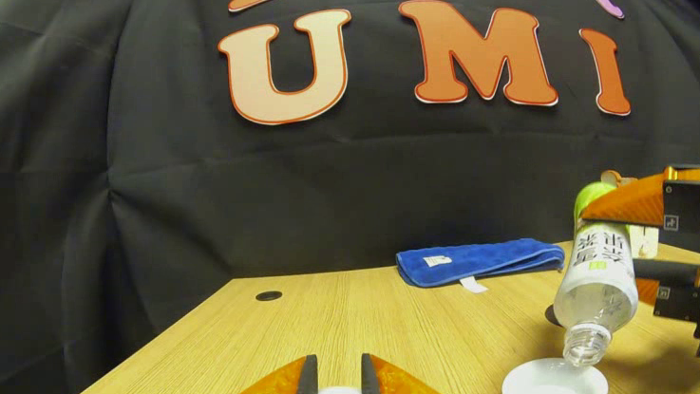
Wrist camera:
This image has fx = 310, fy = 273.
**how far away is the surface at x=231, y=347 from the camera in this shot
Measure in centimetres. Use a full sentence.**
The camera sees the surface at x=231, y=347 at a depth of 33.7 centimetres.

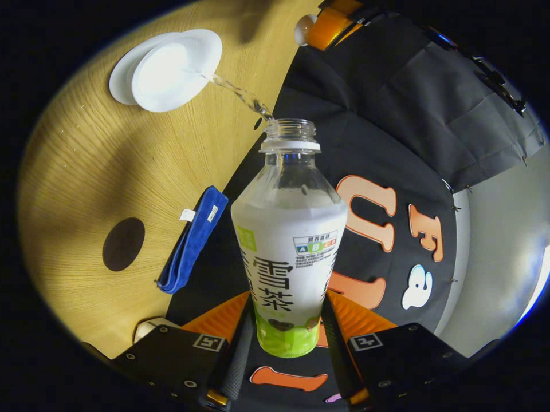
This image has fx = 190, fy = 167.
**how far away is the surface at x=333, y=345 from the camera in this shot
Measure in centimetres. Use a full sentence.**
The camera sees the surface at x=333, y=345 at a depth of 6.8 centimetres.

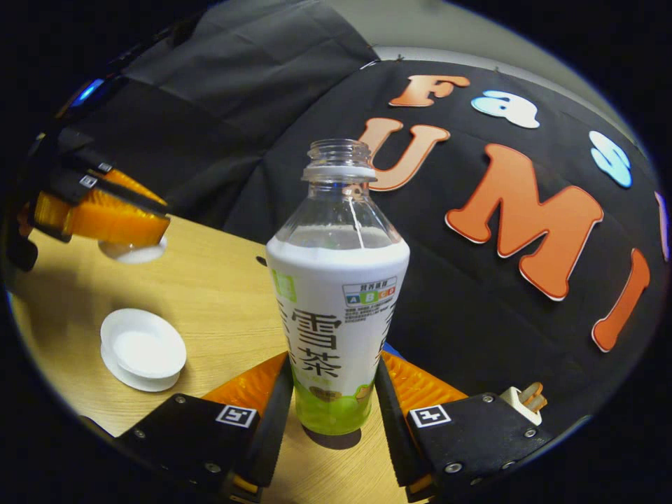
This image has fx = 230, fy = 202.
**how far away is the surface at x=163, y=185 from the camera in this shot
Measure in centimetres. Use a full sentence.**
The camera sees the surface at x=163, y=185 at a depth of 66.1 centimetres.

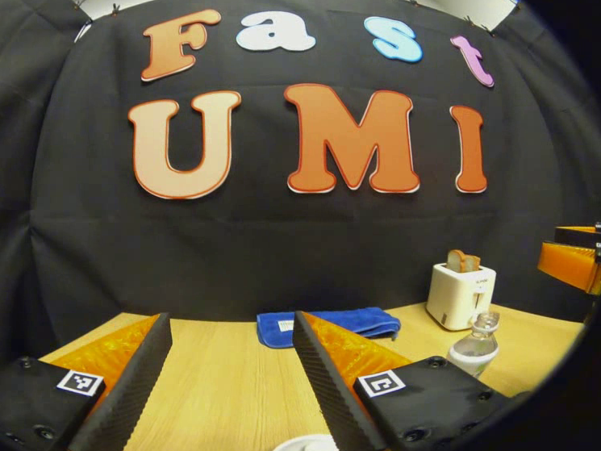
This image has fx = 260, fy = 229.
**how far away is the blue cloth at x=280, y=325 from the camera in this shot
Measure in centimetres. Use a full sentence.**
The camera sees the blue cloth at x=280, y=325 at a depth of 58.5 centimetres.

